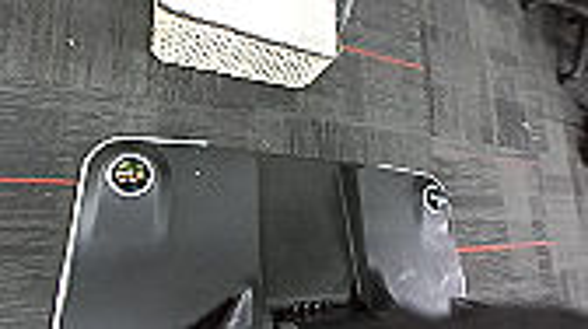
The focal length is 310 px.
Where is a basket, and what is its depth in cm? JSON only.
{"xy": [246, 40], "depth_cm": 64.2}
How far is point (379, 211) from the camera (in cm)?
56.0
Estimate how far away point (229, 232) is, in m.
0.439
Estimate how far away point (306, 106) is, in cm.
86.8
